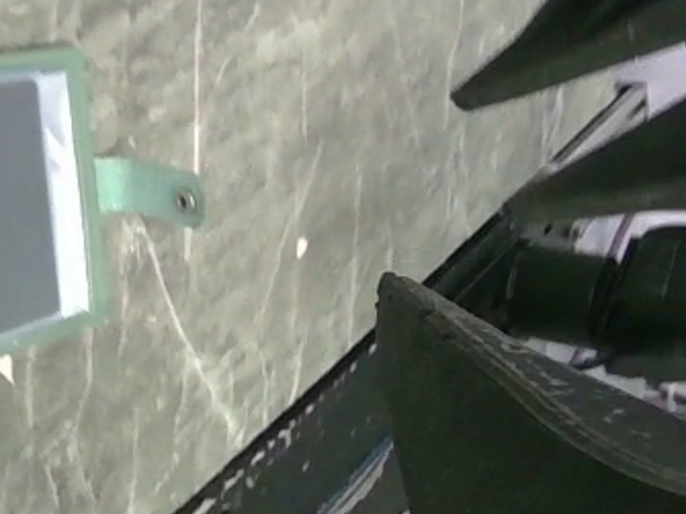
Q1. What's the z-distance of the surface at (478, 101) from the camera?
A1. 26.7 centimeters, roughly.

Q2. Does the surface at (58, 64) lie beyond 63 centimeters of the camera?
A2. no

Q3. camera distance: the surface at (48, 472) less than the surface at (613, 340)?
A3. yes

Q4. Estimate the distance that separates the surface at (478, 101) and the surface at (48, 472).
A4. Around 20.6 centimeters.

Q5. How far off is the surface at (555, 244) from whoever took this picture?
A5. Approximately 67.0 centimeters.

